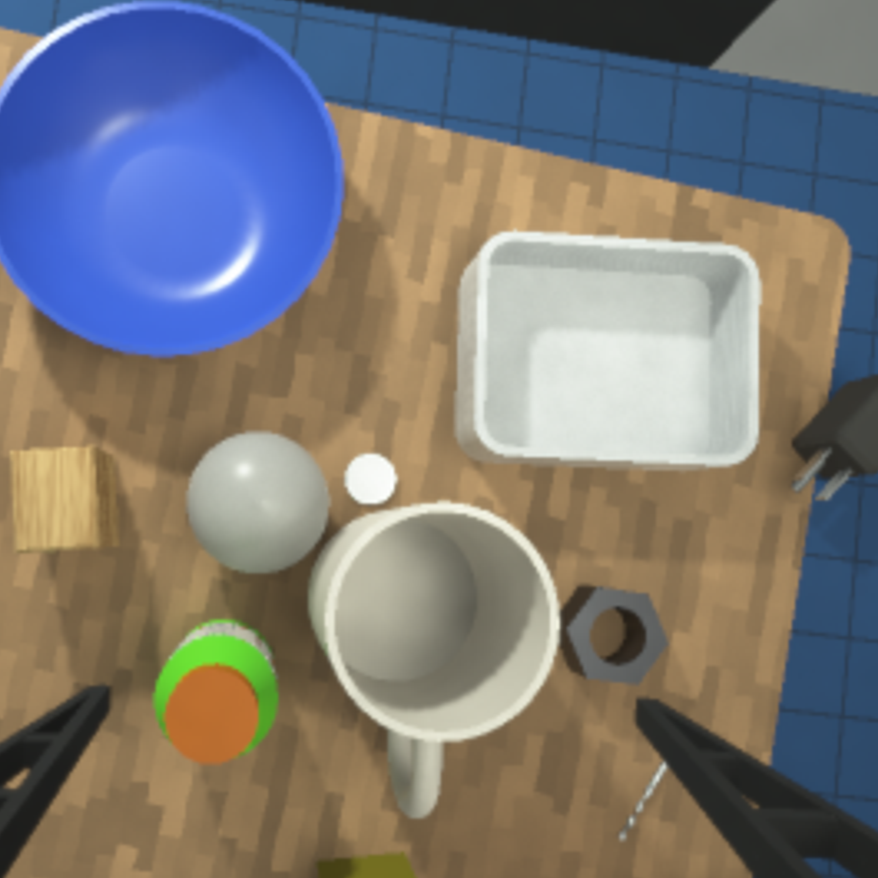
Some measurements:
The forward distance from the fingertips along the approach axis to the nut at <634, 641> is 8.8 inches.
The fingertips will meet the block at <64, 498> after a gripper-frame move of 4.3 inches left, 0.1 inches up and 7.0 inches forward.
The side-to-side move that centers the gripper on the bottle at <217, 694> is 1.7 inches left.
The Euclidean distance from the gripper fingertips to the ball at <256, 501> is 7.0 inches.
Compared with the jaws, the nut at <634, 641> is off to the right.
The sideways correction needed to align the end effector with point <525, 657> is 2.3 inches right.
The left/right displacement of the mug at <435, 631> relative to the tool tip is 1.4 inches right.
The gripper's remaining advance to be level with the bottle at <217, 694> is 5.0 inches.
